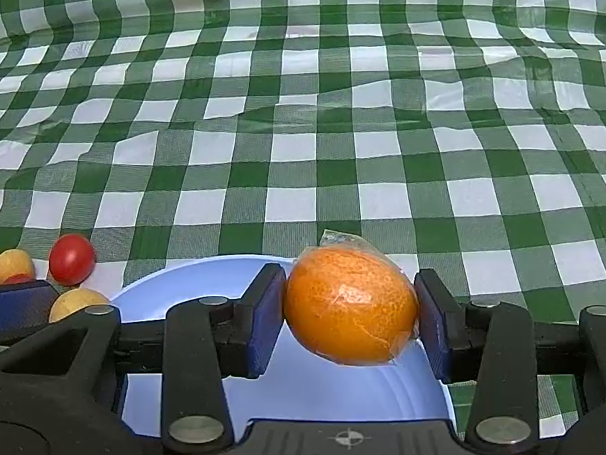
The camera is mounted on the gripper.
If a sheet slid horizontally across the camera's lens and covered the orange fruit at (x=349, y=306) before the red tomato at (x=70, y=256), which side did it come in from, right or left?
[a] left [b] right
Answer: [b]
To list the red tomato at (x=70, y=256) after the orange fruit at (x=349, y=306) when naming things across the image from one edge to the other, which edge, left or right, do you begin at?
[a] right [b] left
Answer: [a]
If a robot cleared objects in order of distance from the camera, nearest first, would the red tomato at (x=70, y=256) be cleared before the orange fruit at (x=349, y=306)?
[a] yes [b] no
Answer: [b]
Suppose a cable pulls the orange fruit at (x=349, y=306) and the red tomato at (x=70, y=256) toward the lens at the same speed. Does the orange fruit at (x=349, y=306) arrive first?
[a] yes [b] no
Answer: [a]
